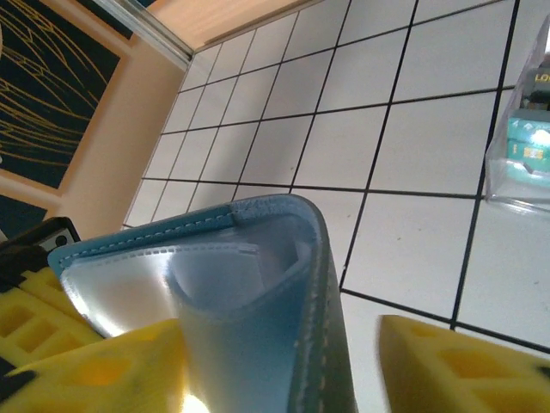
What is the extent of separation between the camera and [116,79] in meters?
0.718

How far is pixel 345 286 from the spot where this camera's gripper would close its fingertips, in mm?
235

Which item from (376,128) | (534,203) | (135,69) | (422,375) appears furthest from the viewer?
(135,69)

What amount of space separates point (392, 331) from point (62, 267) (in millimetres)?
129

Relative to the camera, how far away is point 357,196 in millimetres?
342

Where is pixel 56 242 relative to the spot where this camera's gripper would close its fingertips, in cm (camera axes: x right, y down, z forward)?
(-11.7, -1.8, 8.4)

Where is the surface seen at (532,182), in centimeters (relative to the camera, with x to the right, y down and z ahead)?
(18.5, -2.0, 24.1)

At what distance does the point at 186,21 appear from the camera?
70.8 cm

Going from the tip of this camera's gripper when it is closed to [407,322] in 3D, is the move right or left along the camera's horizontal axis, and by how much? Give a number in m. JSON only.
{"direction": "right", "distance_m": 0.030}

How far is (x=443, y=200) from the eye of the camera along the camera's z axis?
28.6cm

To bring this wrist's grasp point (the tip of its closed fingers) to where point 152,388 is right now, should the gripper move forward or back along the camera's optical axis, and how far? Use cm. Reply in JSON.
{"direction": "back", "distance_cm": 2.2}

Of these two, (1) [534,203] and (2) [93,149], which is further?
(2) [93,149]

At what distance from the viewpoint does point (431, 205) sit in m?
0.290

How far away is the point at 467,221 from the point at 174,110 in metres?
0.609

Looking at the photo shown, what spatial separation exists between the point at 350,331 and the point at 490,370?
0.794ft

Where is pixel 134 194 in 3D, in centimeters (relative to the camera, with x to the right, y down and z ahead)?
(-28.4, -3.3, 68.6)

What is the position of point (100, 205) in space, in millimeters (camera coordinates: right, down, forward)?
(-367, -10, 710)

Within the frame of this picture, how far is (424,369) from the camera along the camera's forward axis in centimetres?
6.6

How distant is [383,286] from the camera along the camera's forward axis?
0.959ft

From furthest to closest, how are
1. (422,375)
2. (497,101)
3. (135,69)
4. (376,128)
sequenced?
(135,69), (376,128), (497,101), (422,375)

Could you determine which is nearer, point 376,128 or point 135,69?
point 376,128

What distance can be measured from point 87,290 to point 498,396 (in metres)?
0.135

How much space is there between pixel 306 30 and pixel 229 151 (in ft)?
0.698

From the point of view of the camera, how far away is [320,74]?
17.60 inches

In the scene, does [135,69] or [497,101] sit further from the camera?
[135,69]

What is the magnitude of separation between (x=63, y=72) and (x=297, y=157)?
0.534 m

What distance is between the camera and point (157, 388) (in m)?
0.074
